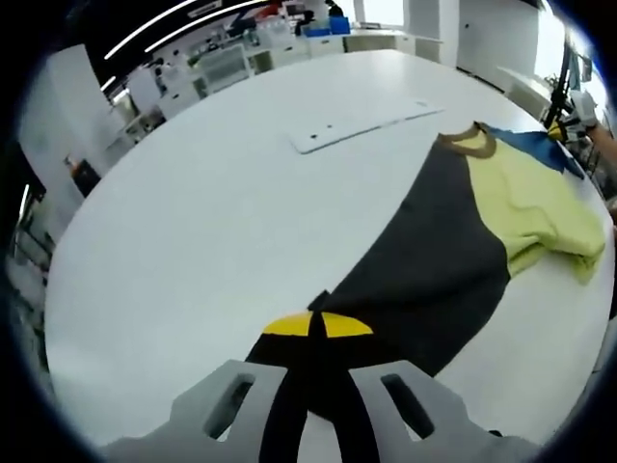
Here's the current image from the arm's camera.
- lens-to-point (181, 125) distance (centimetres): 44.8
- Euclidean distance the garment seen at (435, 260) to point (249, 223) (centimetres): 18.0
- farther of the garment seen at (435, 260) and point (249, 223): point (249, 223)
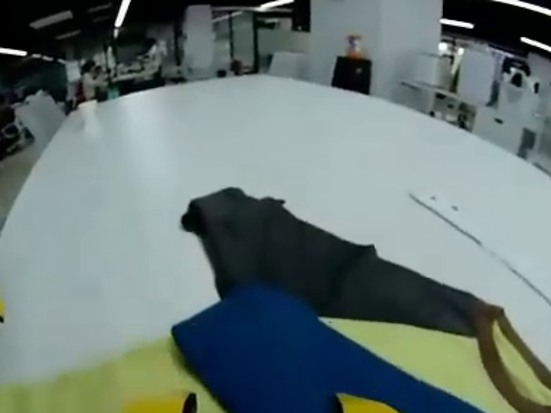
- lens-to-garment seen at (281, 368) distance (centimetres): 16.6
- Euclidean distance the garment seen at (281, 368) to point (369, 265) (centimetres): 13.4
- farther of point (282, 238) and point (348, 14): point (348, 14)
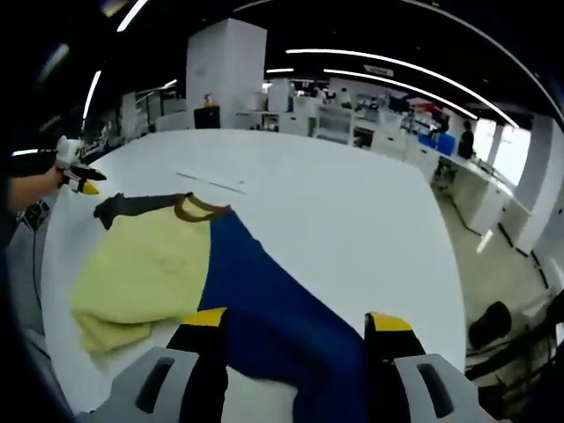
- lens-to-garment seen at (229, 291) distance (centimetres): 19.5
- Euclidean distance the collar seen at (196, 209) to the garment seen at (229, 291) (centimetres): 19.5
- farther of the collar seen at (196, 209) and point (218, 147): point (218, 147)
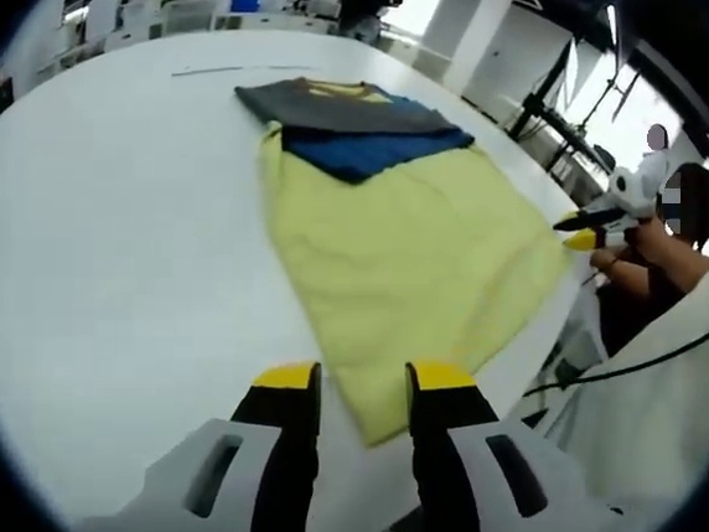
- lens-to-garment seen at (408, 253) distance (centimetres): 18.7
- Euclidean distance the garment seen at (408, 253) to point (443, 35) (centimetres): 461.0
- farther of point (398, 459) and point (398, 316): point (398, 316)
